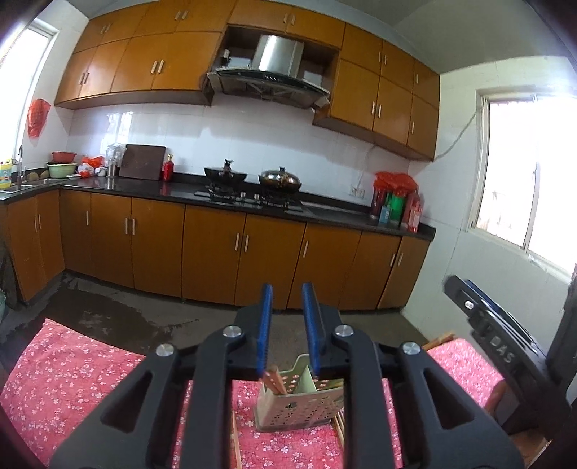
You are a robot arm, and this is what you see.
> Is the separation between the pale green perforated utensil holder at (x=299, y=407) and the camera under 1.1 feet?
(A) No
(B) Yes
(B) Yes
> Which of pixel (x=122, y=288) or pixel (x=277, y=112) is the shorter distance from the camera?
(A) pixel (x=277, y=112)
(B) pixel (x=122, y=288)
(B) pixel (x=122, y=288)
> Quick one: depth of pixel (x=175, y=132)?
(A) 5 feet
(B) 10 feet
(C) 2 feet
(A) 5 feet
